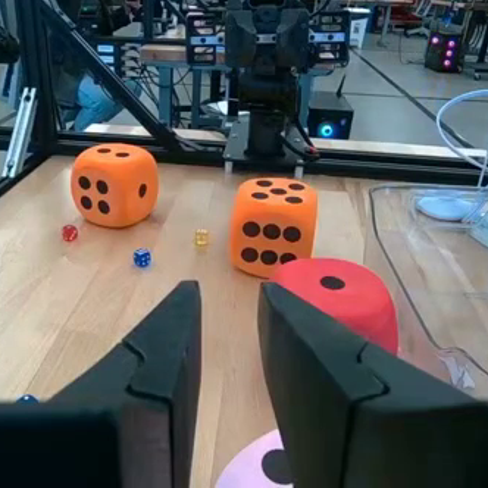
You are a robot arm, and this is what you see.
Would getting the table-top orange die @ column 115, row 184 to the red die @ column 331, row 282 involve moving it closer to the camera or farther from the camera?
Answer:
closer
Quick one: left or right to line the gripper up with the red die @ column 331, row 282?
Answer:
right
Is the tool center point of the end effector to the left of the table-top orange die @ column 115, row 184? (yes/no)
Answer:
no
